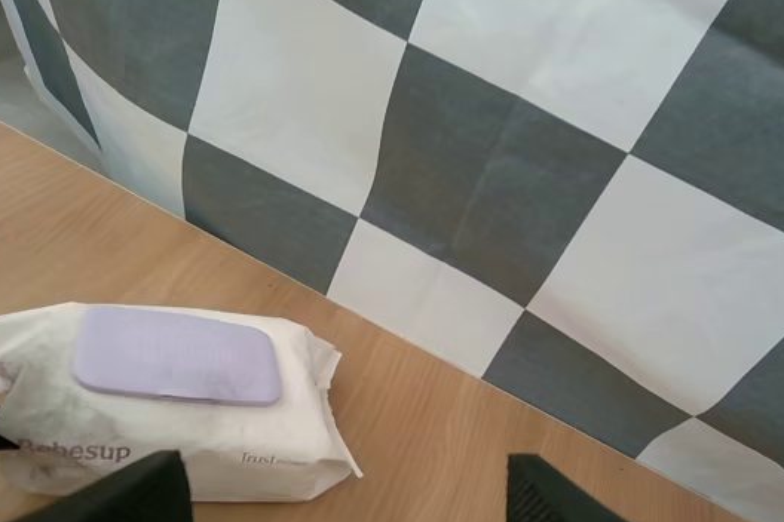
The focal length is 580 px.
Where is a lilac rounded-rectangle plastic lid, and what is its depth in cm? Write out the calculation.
Pixel: (134, 352)
Opposite edges: (77, 345), (276, 365)
Size in the image = sqrt((276 - 77)^2 + (365 - 345)^2) = 200 px
Real size ≈ 10.8 cm
Depth = focal length * real size / size in the image = 580 * 10.8 / 200 = 31.3 cm
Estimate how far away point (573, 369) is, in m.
0.477
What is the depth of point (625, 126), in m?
0.351
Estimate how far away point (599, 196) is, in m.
0.380
